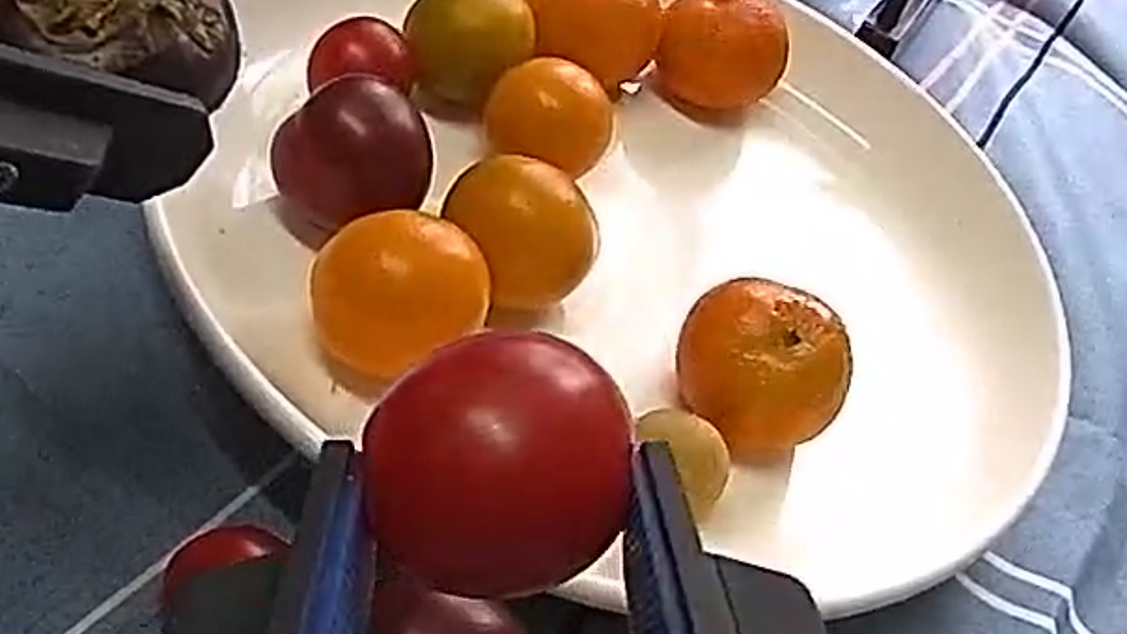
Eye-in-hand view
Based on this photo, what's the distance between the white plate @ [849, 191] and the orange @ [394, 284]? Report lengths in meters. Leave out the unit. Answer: 0.180
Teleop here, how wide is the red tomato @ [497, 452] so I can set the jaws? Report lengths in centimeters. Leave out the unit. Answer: 2.7
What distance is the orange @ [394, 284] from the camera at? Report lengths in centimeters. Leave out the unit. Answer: 24.0
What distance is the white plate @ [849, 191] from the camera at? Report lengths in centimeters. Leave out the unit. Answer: 35.8
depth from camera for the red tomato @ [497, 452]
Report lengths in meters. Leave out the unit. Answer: 0.111
